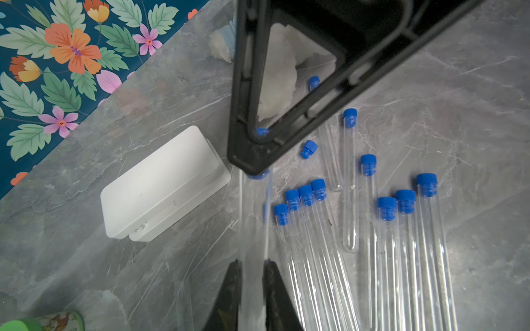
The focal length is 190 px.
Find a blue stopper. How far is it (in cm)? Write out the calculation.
Pixel: (368, 160)
Edge pixels: (368, 154), (368, 175)
Apparent size = 175 - 154 = 21 px
Real size: about 2.3 cm
Depth = focal length * real size / apparent size = 190 * 2.3 / 21 = 20.8 cm
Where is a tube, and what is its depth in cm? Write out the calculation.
Pixel: (350, 211)
Edge pixels: (349, 108), (350, 252)
Apparent size = sqrt((350 - 349)^2 + (252 - 108)^2) = 144 px
Real size: about 15.7 cm
Depth = focal length * real size / apparent size = 190 * 15.7 / 144 = 20.7 cm
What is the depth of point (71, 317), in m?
0.213
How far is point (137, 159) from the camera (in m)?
0.297
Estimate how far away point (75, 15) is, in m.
0.323
